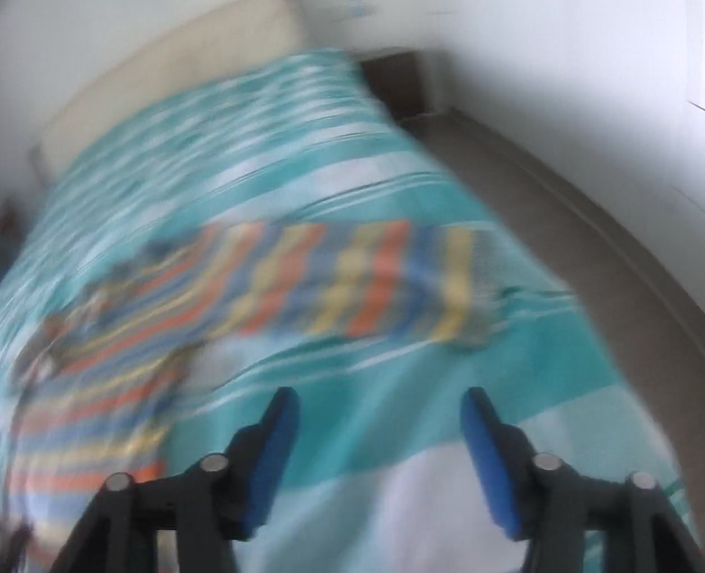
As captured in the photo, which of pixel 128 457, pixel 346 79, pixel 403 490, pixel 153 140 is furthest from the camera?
pixel 153 140

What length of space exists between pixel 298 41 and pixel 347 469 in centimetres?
169.5

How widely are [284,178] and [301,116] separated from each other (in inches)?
13.60

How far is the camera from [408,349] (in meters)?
0.212

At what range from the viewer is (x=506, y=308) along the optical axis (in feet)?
0.721

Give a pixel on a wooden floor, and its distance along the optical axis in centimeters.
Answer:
(600, 274), 74.4 centimeters

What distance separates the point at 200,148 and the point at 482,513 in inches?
39.60

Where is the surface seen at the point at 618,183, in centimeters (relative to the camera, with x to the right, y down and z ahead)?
(69.8, -28.9, 69.4)

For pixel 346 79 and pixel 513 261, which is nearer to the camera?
pixel 513 261

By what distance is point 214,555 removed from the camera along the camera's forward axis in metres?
0.046

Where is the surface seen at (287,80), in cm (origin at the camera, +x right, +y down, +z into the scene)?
(-24.8, -75.5, 109.9)

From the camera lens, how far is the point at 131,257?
1.473 feet

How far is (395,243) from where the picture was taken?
0.900 ft

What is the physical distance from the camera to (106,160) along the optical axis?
1.231m

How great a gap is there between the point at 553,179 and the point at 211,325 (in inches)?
45.11

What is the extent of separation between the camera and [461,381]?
0.616 feet

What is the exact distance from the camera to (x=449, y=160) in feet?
4.382

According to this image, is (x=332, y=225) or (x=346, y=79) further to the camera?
(x=346, y=79)
